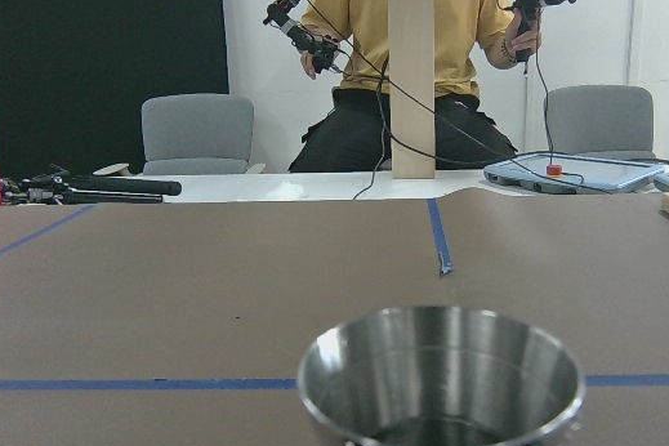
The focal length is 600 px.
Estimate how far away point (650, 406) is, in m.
0.289
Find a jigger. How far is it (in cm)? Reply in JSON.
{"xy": [442, 409], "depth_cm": 13.5}
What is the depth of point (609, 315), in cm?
38.8
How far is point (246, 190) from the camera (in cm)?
124.1
